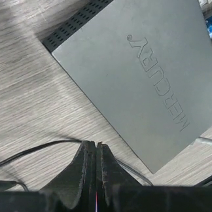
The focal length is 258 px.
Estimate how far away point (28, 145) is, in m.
0.203
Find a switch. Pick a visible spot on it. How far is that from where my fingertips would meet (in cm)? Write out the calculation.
Where the fingertips would meet: at (94, 146), depth ≈ 14.9 cm
Switch: at (152, 67), depth ≈ 18.5 cm
Ahead = object depth - fingertip depth = 18.5 - 14.9 = 3.6 cm
Right of the fingertips ≈ 4.1 cm
Down from the fingertips ≈ -5.2 cm
Total distance = √(ahead² + right² + down²) = √(3.6² + 4.1² + (-5.2)²) = 7.5 cm
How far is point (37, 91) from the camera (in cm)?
18.4
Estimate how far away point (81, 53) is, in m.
0.157
